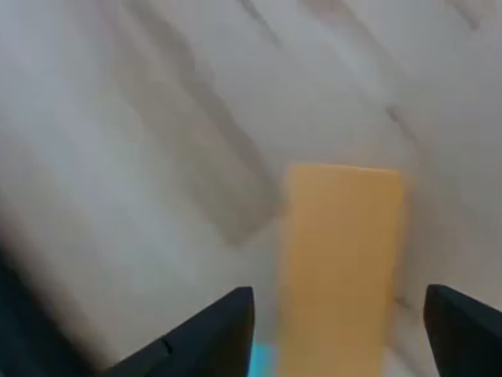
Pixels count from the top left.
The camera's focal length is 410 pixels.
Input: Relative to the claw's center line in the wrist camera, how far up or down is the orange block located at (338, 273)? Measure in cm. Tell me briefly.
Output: Offset is 0.9 cm up.
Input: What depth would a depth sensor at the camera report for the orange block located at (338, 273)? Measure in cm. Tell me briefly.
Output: 10.7 cm or so.
